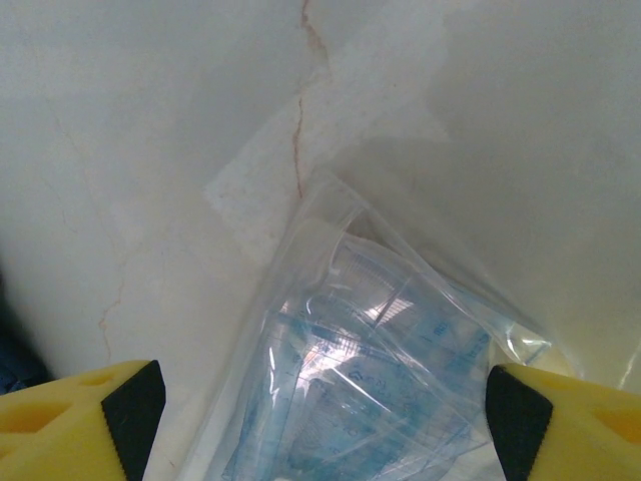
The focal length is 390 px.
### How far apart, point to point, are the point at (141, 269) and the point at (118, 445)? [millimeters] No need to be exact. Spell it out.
sixty-seven millimetres

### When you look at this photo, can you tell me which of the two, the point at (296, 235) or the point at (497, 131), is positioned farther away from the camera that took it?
the point at (296, 235)

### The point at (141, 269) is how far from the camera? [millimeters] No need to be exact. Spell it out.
one hundred thirty-two millimetres

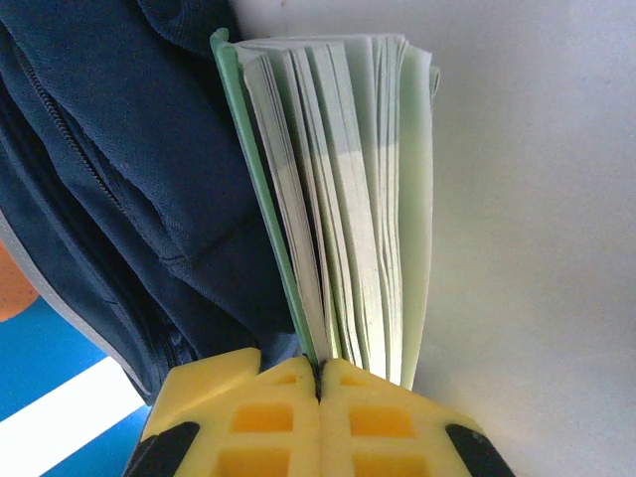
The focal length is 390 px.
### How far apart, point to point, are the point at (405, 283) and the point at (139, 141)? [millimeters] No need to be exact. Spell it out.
ninety-three millimetres

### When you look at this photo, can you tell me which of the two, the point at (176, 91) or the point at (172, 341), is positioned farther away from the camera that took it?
the point at (172, 341)

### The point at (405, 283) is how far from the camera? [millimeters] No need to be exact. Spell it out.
one hundred nine millimetres

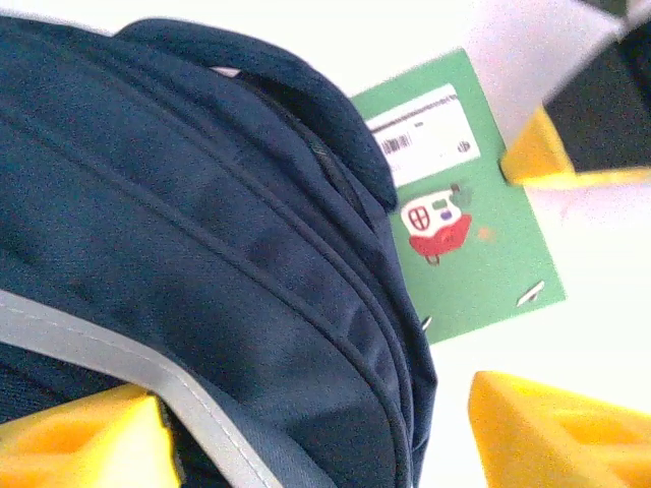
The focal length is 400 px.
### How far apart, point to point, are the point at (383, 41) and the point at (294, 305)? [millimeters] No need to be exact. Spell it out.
two hundred ten millimetres

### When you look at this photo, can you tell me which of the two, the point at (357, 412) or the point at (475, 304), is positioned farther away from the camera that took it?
the point at (475, 304)

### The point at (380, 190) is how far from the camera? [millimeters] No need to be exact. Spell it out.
one hundred ninety-six millimetres

